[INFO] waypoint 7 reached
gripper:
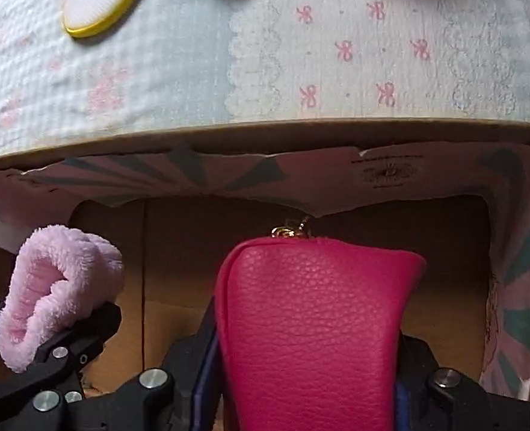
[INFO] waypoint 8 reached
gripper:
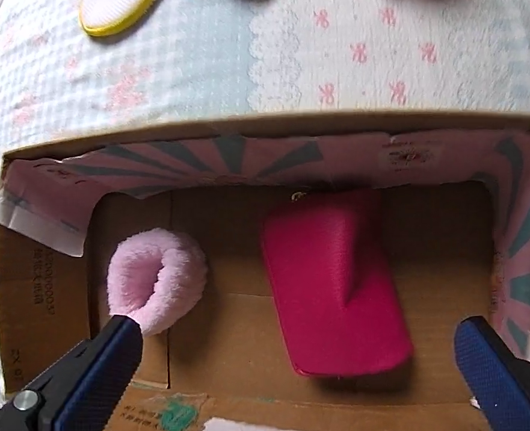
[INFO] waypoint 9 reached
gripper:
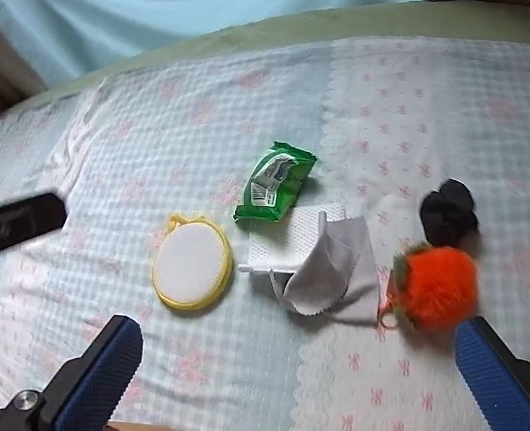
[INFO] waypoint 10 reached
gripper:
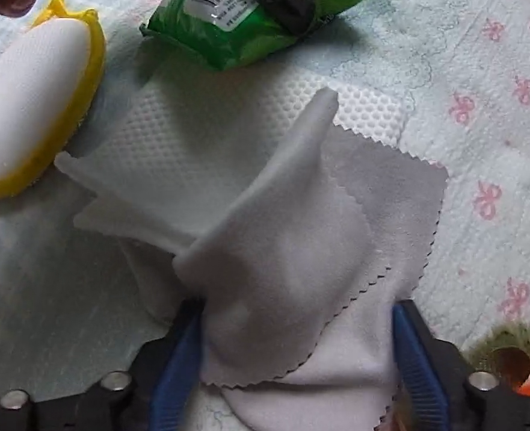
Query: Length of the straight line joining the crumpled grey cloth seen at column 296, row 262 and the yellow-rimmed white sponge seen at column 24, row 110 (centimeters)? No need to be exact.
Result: 14 centimeters
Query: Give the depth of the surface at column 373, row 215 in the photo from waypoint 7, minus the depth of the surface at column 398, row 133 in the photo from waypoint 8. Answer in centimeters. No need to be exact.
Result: 6 centimeters
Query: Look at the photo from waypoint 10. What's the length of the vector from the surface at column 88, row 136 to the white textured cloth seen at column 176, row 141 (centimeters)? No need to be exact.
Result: 5 centimeters
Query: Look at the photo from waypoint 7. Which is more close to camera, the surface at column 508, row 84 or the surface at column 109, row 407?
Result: the surface at column 109, row 407
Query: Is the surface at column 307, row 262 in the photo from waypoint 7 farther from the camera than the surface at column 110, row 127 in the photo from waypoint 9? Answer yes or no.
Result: no
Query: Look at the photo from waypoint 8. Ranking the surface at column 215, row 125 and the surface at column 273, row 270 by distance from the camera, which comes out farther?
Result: the surface at column 273, row 270
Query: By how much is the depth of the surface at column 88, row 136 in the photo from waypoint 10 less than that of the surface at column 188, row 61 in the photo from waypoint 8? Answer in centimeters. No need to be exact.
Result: 12 centimeters
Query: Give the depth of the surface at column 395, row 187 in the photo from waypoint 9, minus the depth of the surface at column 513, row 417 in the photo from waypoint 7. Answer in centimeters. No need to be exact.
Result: 32 centimeters
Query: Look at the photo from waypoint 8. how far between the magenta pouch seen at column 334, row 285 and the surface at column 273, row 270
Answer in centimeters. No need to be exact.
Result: 4 centimeters
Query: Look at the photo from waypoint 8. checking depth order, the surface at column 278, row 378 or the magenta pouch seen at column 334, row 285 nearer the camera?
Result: the magenta pouch seen at column 334, row 285
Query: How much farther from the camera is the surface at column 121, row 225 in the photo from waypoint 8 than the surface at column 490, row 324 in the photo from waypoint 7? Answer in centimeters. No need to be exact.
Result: 12 centimeters
